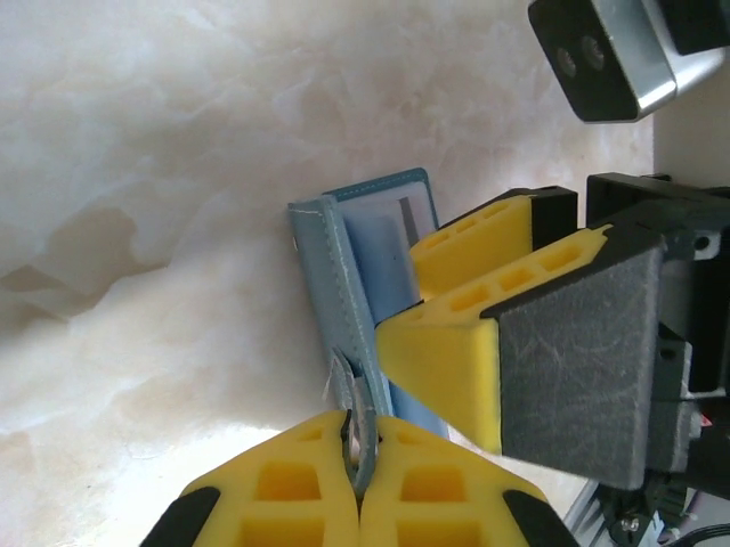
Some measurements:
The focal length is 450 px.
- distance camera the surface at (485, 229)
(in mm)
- 156 mm
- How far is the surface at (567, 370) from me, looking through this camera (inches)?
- 3.8 in
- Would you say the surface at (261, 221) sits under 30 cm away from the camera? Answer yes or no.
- Yes
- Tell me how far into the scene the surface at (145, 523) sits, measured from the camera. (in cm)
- 15.0 cm
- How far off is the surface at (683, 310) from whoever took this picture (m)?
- 0.105 m
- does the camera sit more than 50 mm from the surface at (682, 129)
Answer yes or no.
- Yes
